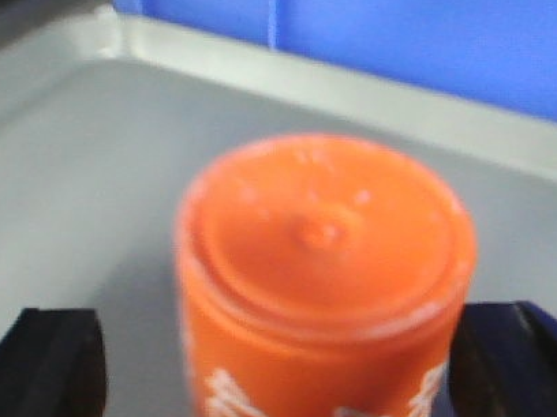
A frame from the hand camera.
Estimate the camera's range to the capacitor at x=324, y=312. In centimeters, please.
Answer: approx. 9.0cm
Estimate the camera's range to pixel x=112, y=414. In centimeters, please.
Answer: approx. 16.6cm
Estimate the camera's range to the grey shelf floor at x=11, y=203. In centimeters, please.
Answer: approx. 21.8cm
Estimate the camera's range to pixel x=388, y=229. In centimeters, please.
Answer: approx. 9.8cm
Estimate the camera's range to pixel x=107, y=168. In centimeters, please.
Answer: approx. 23.0cm
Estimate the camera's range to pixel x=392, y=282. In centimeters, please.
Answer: approx. 9.3cm
